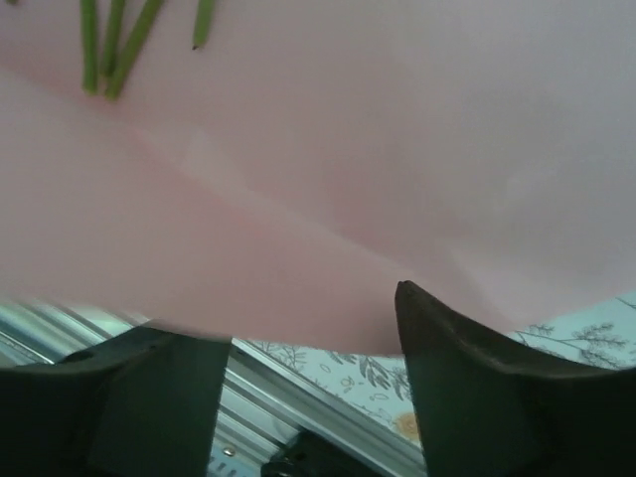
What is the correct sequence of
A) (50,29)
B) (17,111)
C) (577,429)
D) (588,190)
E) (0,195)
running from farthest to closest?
(0,195) > (17,111) > (50,29) > (588,190) > (577,429)

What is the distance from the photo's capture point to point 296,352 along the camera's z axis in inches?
9.70

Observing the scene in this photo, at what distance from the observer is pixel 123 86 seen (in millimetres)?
190

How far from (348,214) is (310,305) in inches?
2.38

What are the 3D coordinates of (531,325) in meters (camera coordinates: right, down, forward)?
(0.108, 0.045, 0.199)

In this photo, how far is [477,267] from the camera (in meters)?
0.19

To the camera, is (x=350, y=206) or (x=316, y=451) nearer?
(x=350, y=206)

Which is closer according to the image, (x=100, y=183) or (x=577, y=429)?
(x=577, y=429)

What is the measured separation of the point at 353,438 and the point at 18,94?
29.4cm

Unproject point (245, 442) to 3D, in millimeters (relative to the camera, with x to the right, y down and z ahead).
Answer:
(-58, 162, 306)

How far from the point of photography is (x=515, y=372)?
6.1 centimetres

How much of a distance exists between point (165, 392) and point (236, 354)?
7.35 inches

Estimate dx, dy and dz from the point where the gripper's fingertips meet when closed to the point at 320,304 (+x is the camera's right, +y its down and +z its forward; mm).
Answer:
(2, 19, 74)

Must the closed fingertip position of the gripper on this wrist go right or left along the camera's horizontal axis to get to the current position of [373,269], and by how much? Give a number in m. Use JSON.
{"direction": "right", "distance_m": 0.030}

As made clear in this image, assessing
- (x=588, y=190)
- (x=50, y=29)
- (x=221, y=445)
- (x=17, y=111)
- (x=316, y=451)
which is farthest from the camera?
(x=221, y=445)

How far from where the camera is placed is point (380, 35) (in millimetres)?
155

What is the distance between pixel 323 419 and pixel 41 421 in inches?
9.78

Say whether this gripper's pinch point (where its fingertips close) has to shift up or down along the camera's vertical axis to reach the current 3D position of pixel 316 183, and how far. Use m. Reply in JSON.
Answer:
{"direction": "up", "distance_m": 0.045}

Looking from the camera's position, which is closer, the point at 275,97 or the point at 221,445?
the point at 275,97

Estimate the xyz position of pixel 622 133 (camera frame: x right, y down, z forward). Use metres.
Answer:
(0.118, -0.040, 0.151)

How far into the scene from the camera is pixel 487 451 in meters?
0.07

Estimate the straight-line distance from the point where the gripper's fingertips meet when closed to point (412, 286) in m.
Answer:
0.04

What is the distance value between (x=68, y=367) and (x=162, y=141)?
15.9 cm

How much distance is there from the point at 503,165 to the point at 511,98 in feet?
0.09

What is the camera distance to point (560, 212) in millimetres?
170

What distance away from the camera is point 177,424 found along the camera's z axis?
3.51 inches

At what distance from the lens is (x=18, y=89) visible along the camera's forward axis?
0.20m
